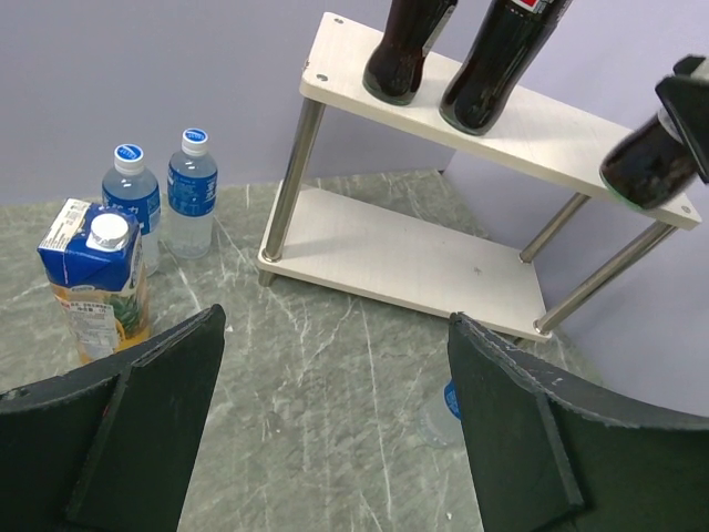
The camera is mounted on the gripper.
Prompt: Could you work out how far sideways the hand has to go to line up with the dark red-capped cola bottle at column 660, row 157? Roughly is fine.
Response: right: 9 in

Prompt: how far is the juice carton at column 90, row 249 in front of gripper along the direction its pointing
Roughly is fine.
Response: 6 in

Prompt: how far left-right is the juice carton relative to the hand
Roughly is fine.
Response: left: 9 in

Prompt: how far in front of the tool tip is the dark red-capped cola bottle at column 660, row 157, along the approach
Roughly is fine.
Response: 8 in

